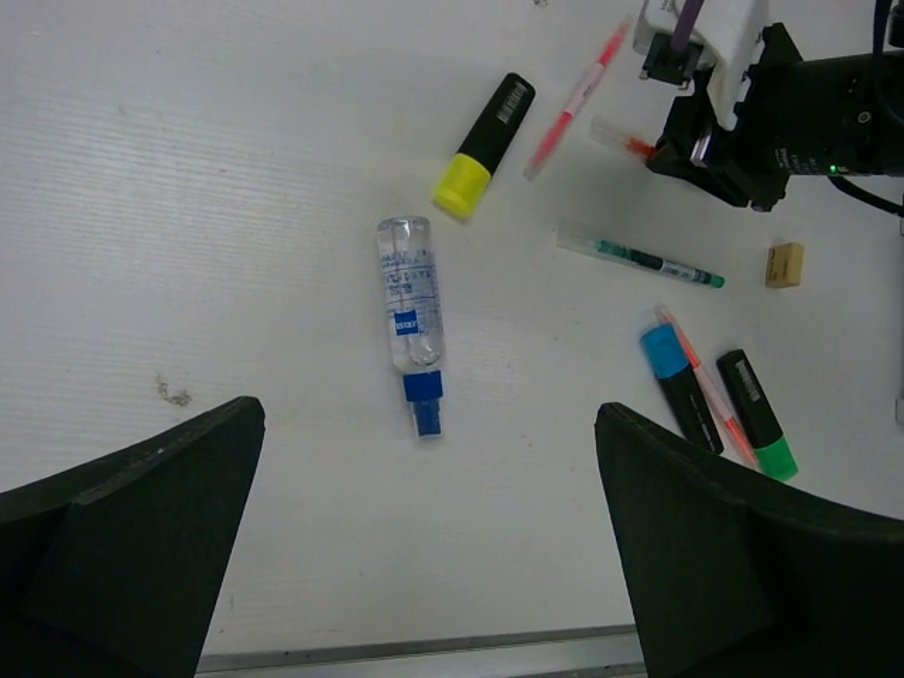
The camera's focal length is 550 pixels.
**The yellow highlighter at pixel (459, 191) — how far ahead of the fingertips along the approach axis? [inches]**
~8.2 inches

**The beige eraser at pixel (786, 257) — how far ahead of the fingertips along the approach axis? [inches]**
~9.5 inches

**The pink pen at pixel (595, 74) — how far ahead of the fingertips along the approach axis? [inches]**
~12.4 inches

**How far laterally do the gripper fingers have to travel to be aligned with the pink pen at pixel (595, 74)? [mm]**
Right by 109 millimetres

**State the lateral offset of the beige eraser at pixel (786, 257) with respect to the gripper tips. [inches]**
Right by 10.5 inches

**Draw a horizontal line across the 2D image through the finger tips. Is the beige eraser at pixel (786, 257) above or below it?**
Above

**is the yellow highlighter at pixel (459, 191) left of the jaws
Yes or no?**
No

